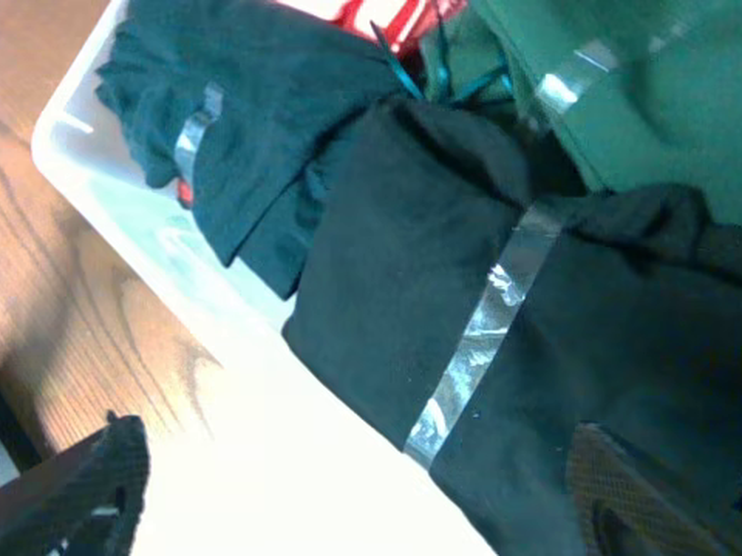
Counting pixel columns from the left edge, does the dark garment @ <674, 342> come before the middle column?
no

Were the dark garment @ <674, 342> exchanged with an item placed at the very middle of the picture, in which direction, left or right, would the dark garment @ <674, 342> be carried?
left

